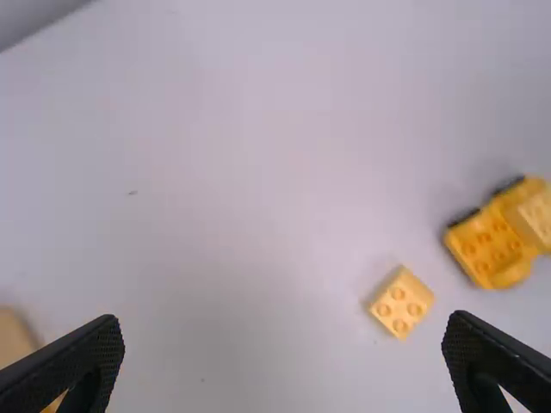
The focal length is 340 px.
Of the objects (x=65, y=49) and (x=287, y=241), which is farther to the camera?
(x=65, y=49)

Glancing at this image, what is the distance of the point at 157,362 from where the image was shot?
25.5 cm

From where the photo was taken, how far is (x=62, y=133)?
0.289 meters

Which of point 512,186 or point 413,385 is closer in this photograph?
point 413,385

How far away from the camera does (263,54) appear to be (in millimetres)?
309

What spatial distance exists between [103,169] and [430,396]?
0.320 metres

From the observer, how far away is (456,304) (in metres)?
0.269

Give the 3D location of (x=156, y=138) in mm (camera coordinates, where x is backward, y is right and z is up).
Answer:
(-290, -110, 61)

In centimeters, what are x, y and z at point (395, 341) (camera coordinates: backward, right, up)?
(-26.2, 8.8, -10.3)

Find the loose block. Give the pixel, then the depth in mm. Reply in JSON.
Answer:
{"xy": [399, 304], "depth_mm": 248}

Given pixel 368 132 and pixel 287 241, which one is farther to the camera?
pixel 368 132

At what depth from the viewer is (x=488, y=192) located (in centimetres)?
28.8

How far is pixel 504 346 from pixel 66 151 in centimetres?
32.7

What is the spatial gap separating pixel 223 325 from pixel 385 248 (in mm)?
144

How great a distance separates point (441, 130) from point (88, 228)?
12.35 inches

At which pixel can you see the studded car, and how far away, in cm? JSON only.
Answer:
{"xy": [492, 244], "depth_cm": 25.5}

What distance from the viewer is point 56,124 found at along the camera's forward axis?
29.1 centimetres

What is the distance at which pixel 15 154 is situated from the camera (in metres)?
0.285

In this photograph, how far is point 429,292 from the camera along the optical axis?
253 millimetres
